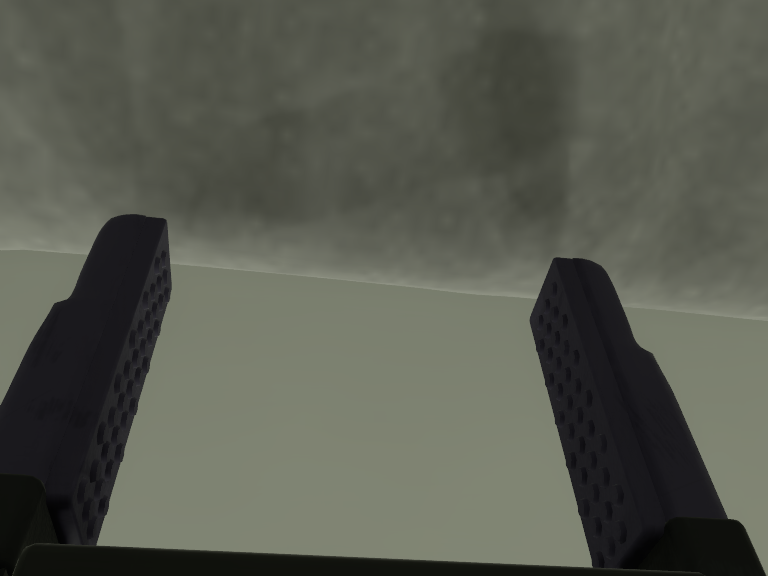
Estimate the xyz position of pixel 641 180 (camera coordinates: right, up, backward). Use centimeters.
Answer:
(5.1, 2.1, -13.8)

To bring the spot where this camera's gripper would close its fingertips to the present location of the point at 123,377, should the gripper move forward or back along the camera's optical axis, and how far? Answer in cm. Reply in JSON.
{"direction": "back", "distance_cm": 3.4}

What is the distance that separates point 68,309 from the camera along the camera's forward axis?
0.330ft

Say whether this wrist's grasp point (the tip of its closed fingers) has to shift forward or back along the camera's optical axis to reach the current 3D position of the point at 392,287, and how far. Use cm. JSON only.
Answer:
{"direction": "forward", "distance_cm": 10.1}

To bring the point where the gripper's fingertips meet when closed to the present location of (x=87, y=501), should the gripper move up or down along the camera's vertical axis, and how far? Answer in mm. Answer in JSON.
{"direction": "down", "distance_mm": 29}

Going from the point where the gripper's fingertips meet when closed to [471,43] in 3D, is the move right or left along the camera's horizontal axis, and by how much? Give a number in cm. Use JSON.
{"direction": "right", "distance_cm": 2.1}

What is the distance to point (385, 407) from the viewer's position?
249 millimetres

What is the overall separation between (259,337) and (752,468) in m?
0.196

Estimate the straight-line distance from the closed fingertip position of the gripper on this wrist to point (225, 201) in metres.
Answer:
0.031

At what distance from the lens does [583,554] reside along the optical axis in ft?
0.923

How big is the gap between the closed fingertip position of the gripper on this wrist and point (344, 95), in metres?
0.033

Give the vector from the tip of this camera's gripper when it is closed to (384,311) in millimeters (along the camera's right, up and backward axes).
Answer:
(4, -11, -104)

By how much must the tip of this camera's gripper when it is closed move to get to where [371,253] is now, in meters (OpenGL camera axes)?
(0.002, 0.004, -0.012)

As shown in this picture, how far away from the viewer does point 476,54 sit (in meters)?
0.131

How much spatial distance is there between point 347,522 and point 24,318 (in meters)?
0.136

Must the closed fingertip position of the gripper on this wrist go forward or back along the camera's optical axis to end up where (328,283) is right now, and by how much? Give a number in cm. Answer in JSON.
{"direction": "forward", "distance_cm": 9.9}

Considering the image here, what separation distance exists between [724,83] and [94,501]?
13.3cm

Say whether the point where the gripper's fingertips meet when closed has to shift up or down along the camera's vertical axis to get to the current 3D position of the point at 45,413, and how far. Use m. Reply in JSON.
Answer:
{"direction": "down", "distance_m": 0.019}

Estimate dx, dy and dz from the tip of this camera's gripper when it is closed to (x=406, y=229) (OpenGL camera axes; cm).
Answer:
(0.9, 0.9, -1.0)

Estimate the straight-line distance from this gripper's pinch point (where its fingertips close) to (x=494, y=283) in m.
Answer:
0.034
